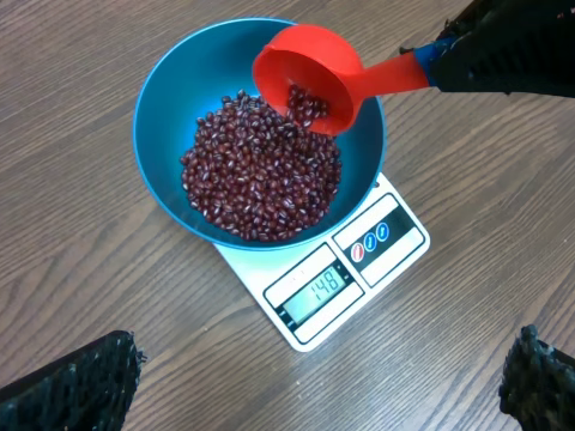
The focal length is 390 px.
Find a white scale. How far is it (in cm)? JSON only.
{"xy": [315, 280], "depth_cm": 32.3}
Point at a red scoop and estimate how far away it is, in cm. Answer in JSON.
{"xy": [309, 59], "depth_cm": 20.2}
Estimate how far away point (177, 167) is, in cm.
29.7
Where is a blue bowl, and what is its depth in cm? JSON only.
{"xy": [200, 73], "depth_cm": 29.4}
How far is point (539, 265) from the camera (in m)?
0.370
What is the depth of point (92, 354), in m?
0.079
